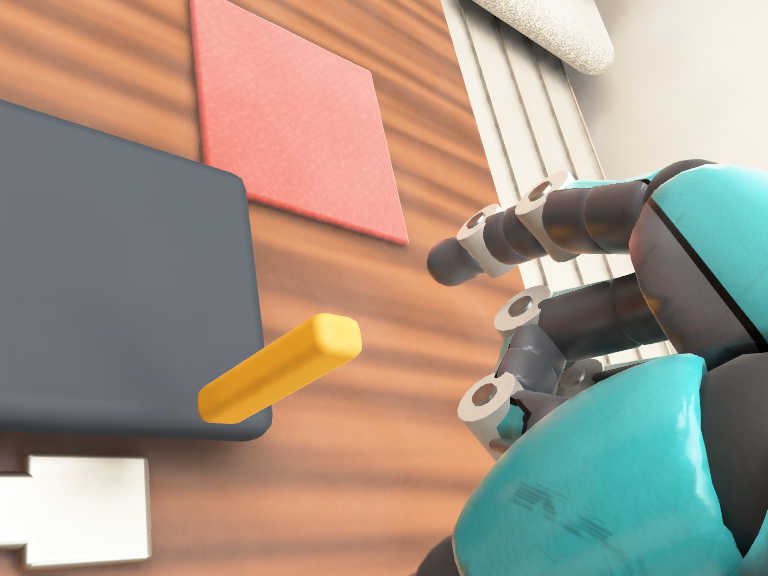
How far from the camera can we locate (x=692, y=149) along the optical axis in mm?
1572

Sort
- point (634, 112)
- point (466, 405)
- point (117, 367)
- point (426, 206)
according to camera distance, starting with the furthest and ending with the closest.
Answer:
point (634, 112) > point (426, 206) > point (117, 367) > point (466, 405)

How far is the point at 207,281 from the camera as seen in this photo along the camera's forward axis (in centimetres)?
21.3

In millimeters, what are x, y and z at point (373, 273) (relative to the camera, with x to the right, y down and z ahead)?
(-4, -6, 302)

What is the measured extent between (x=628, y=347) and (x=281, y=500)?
14.7 cm

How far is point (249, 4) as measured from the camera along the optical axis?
1.072 ft

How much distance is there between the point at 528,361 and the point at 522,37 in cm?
166.3

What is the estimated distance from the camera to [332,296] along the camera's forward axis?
0.28m

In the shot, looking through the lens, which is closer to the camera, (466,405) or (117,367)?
(466,405)

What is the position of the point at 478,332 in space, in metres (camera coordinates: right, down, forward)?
(0.043, 0.020, 0.334)

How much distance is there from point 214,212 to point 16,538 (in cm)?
10.5

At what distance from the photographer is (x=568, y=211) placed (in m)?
0.10

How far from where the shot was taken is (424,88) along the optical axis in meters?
0.40

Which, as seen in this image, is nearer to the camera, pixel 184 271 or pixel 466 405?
pixel 466 405

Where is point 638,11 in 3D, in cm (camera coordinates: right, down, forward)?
(59.8, -65.0, 173.1)

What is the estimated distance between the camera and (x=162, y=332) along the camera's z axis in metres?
0.20

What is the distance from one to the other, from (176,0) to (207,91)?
48mm

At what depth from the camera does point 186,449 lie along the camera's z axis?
0.689ft

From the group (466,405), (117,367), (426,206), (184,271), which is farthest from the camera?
(426,206)

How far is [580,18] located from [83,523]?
1581 millimetres

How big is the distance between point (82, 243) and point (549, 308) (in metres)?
0.13

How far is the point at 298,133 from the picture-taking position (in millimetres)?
303

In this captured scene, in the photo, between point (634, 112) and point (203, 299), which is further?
point (634, 112)
